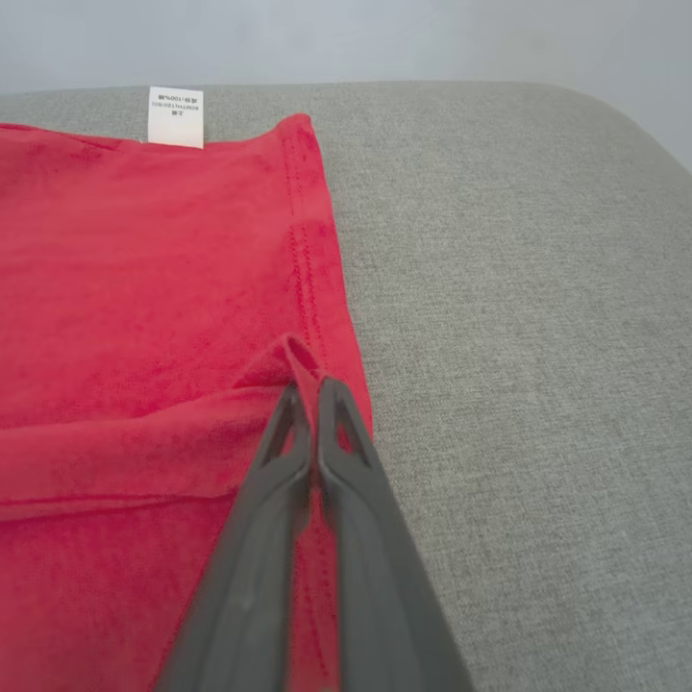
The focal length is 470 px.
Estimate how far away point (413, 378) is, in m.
0.17
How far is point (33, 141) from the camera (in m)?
0.21
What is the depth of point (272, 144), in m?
0.23
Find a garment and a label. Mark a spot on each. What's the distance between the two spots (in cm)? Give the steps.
Garment: at (6, 268), depth ≈ 17.5 cm
Label: at (177, 118), depth ≈ 22.4 cm
Difference across the image ≈ 9.6 cm
Depth difference = 22.4 - 17.5 = 4.9 cm
Straight-line distance = √(difference across the image² + depth difference²) = √(9.6² + 4.9²) = 10.8 cm
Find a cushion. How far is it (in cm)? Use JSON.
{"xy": [580, 336], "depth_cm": 18.5}
